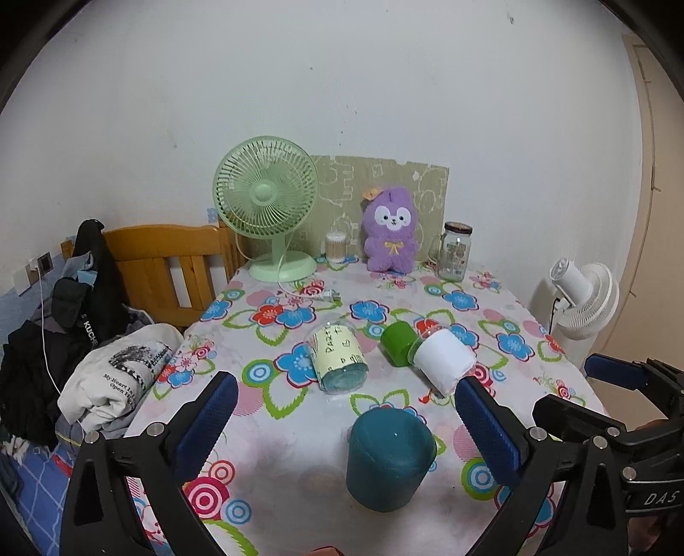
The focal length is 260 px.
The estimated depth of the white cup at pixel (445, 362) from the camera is 30.1cm.
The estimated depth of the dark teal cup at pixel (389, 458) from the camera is 14.4cm.
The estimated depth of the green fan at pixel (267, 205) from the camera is 47.0cm.
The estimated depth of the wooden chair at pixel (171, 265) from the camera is 73.1cm.
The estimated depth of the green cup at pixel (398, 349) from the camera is 34.9cm.
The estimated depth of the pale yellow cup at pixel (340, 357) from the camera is 29.7cm.
